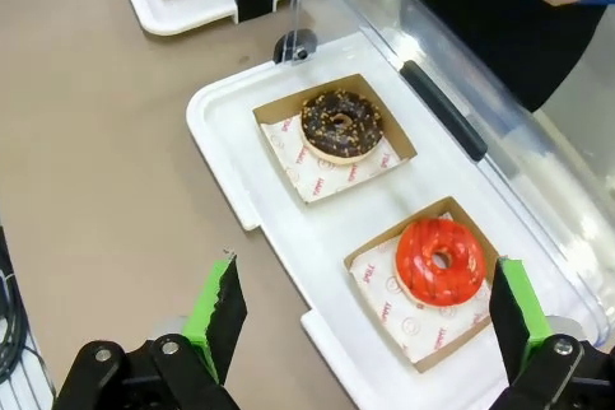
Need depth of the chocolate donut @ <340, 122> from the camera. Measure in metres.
0.523 metres
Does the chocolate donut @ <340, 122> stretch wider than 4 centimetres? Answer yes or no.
yes
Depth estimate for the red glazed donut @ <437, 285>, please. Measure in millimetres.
418 millimetres
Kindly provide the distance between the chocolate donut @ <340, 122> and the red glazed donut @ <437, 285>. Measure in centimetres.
21.2 centimetres
